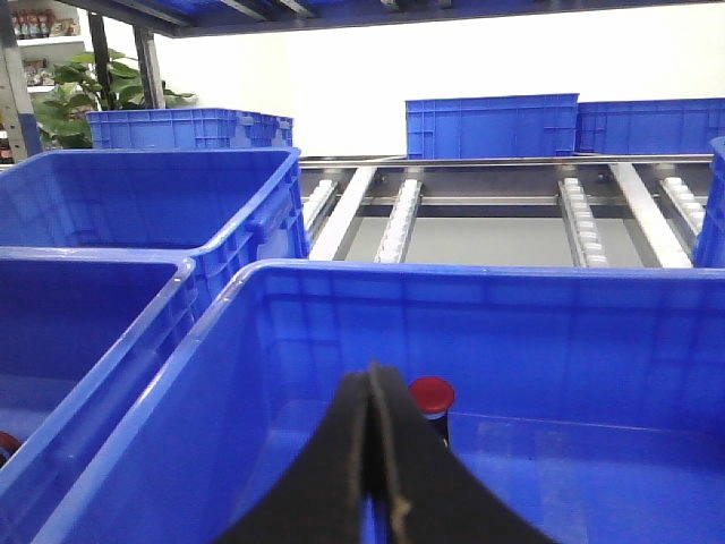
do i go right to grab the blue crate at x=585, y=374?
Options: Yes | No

Yes

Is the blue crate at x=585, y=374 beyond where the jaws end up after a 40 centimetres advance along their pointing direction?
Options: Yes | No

No

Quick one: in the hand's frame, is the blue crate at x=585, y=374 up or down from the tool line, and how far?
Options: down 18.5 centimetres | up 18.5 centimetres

down 18.5 centimetres

